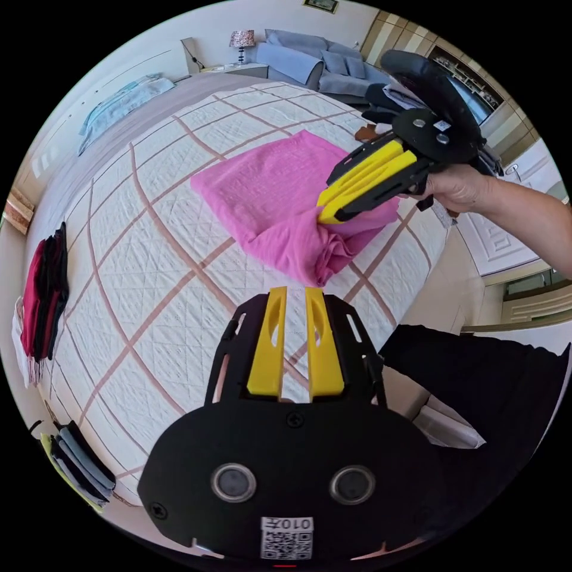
### Could you estimate how far the plain pink folded garment at (268, 185) is from the camera? Round it.
33cm.

### Please give distance of the plain pink folded garment at (268, 185) from the white quilted bed at (166, 286). Round it.
33cm.

### Is the camera closer to pixel (336, 151) than to the white quilted bed at (166, 286)? Reply YES or NO.
NO.

### Is it pixel (261, 143) or pixel (290, 340) that's closer to the camera?
Pixel (290, 340).

### Find the depth of pixel (214, 345). Round it.
31cm.

### Please tell me whether pixel (189, 361) or pixel (363, 314) is farther from the camera.
Pixel (363, 314).

